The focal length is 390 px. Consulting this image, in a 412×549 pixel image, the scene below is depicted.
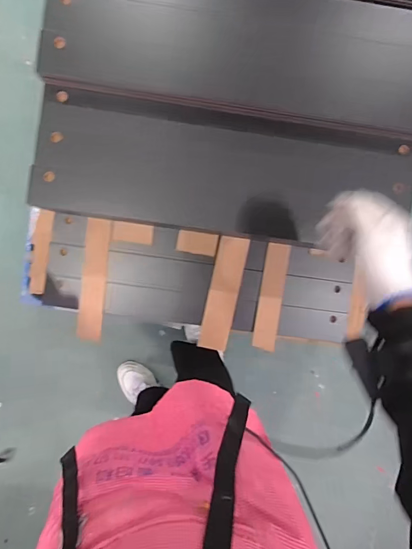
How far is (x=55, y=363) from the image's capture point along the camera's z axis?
1.295m

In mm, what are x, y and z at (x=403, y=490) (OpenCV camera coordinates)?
(185, 203, 382)

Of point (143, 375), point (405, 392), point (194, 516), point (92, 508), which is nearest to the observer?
point (405, 392)

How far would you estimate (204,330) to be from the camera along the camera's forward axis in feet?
2.505

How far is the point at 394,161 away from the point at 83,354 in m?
1.077

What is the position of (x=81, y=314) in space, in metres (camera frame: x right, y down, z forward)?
(-0.240, 0.077, 0.740)

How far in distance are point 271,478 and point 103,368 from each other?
0.847 metres

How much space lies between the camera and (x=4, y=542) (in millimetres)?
1205

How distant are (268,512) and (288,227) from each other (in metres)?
0.392

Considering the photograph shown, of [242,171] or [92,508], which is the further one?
[242,171]

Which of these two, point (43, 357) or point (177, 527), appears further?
point (43, 357)

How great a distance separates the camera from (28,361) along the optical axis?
4.205 feet

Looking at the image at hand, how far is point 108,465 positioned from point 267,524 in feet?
0.829

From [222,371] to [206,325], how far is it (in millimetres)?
274

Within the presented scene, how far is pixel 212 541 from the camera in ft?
1.371

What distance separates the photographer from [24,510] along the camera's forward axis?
4.027ft

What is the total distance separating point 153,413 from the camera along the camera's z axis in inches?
29.55

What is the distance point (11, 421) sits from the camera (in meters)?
1.257

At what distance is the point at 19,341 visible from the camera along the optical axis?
4.200 ft

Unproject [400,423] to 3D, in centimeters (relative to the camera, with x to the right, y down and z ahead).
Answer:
(19.7, 15.1, 41.0)

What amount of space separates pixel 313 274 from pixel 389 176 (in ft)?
0.725

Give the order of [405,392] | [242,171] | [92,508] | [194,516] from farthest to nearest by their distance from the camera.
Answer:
[242,171] > [92,508] > [194,516] > [405,392]

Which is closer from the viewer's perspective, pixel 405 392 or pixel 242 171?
pixel 405 392
